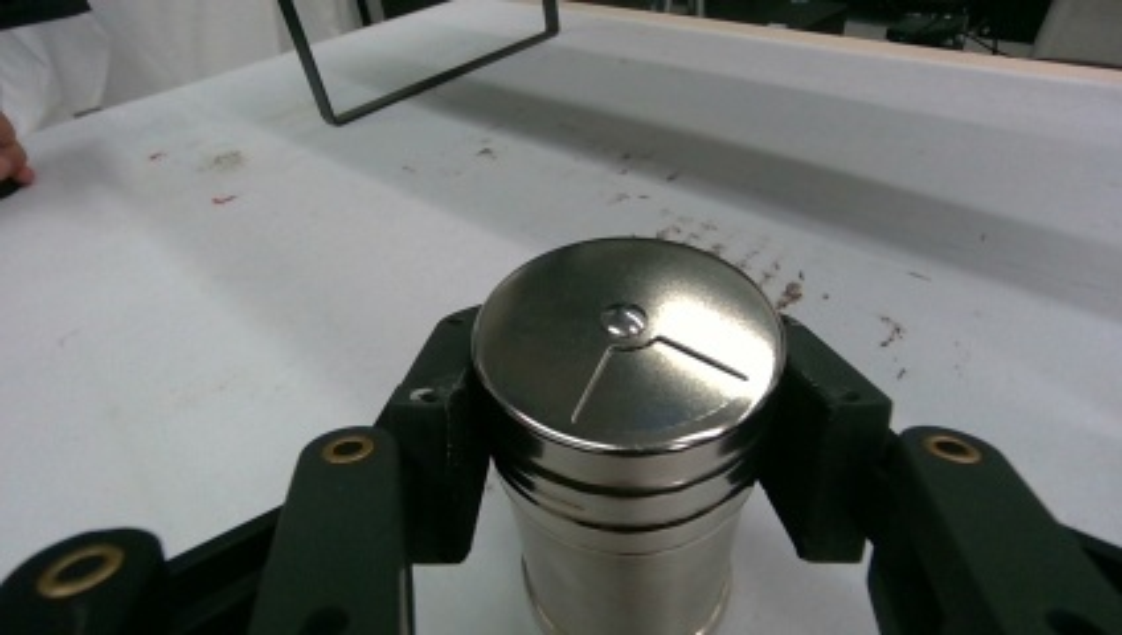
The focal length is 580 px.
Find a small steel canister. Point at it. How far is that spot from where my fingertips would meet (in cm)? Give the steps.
Where the fingertips would meet: pixel (605, 349), depth ≈ 11.2 cm
Small steel canister: pixel (628, 353), depth ≈ 7.6 cm
Ahead = object depth - fingertip depth = 7.6 - 11.2 = -3.6 cm
Right of the fingertips ≈ 0.0 cm
Down from the fingertips ≈ -0.2 cm
Straight-line distance = sqrt(ahead^2 + right^2 + down^2) = sqrt((-3.6)^2 + 0.0^2 + (-0.2)^2) = 3.6 cm
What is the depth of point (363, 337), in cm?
20.4
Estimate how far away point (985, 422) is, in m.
0.155
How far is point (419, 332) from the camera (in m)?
0.203
